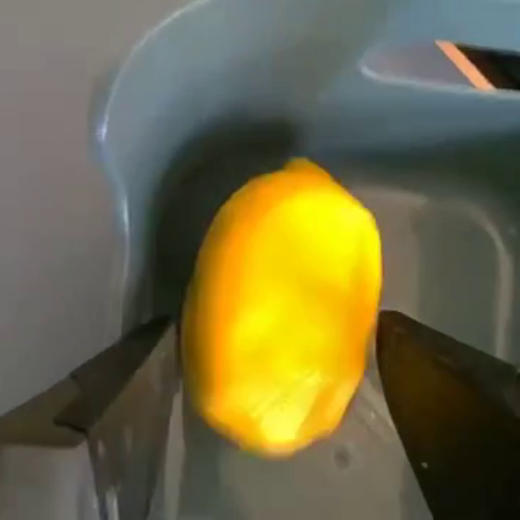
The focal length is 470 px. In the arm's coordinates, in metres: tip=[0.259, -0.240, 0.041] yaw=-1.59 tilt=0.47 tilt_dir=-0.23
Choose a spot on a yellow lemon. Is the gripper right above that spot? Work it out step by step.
Yellow lemon: pixel (283, 302)
Going straight down, the gripper lands at: (264, 342)
Offset right in the image: about 0.004 m
Offset up in the image: about 0.010 m
Image right, in the arm's axes = (cos(yaw), sin(yaw)) = (cos(-1.59), sin(-1.59)) = (-0.019, -1.000)
Image up, in the arm's axes = (-sin(yaw), cos(yaw)) = (1.000, -0.019)
Move = offset right * image right + offset up * image up = 0.004 * (-0.019, -1.000) + 0.010 * (1.000, -0.019) = (0.010, -0.004) m
New position = tip + move = (0.259, -0.240) + (0.010, -0.004) = (0.269, -0.244) m
Length of the move = sqrt(0.010^2 + (-0.004)^2) = 0.011 m
Lined up (within 0.02 m)? 0.011 < 0.02, so yes
